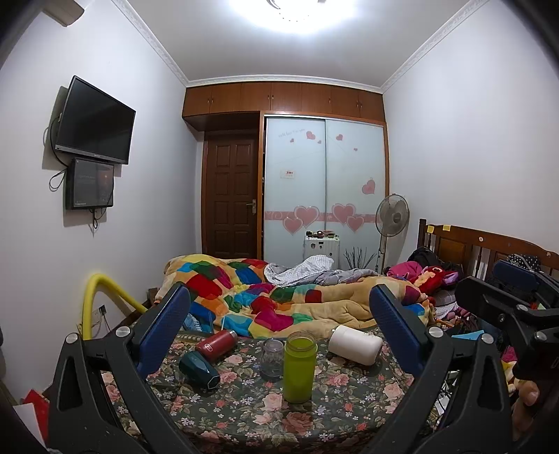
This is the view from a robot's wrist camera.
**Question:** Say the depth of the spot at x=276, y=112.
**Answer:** 227.8 cm, roughly.

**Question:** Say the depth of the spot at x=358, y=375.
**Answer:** 41.7 cm, roughly.

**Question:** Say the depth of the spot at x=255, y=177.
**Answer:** 301.3 cm, roughly.

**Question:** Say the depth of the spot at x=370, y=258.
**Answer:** 243.8 cm, roughly.

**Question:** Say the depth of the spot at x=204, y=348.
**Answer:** 46.1 cm, roughly.

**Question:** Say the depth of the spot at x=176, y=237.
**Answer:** 243.6 cm, roughly.

